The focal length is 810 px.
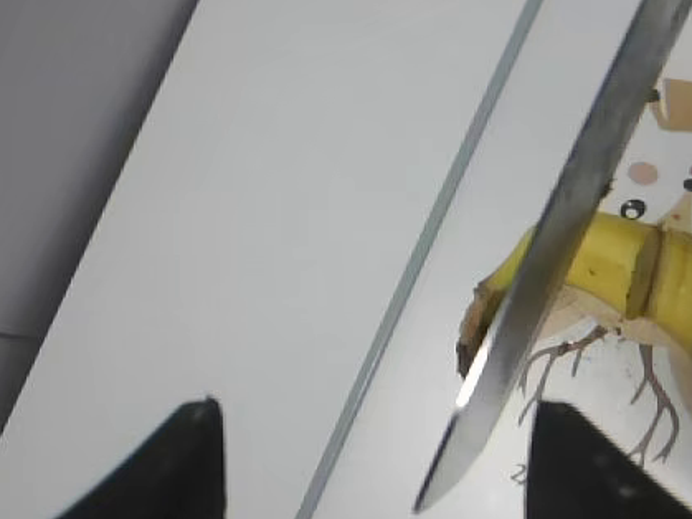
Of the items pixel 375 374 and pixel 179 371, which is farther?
pixel 179 371

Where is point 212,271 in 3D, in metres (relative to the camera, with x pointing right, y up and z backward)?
(-0.078, -0.007, -0.472)

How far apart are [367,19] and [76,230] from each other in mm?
236

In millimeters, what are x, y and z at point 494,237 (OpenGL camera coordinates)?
(72, 11, -392)

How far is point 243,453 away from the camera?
43.8 centimetres

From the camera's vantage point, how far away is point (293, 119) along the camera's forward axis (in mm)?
467

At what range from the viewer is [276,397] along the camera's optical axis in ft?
1.430

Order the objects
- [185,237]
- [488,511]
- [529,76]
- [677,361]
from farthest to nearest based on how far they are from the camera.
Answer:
[185,237] > [529,76] > [488,511] > [677,361]

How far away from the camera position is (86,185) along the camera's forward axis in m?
0.530

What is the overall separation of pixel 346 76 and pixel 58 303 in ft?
0.828

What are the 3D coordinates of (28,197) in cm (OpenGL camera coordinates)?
(-19.3, 3.8, -49.9)

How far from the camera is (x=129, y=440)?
47.6 centimetres

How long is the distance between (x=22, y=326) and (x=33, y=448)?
0.079 m

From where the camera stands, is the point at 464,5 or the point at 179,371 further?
the point at 179,371

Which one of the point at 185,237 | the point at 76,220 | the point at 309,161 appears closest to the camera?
the point at 309,161

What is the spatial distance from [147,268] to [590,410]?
10.78 inches

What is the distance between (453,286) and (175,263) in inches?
7.03

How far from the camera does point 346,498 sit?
40.0cm

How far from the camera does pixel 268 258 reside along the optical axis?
456mm

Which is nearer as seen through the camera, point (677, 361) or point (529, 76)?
point (677, 361)

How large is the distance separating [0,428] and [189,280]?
0.599 feet

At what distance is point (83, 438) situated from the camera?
492mm

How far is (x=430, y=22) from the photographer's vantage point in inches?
17.19
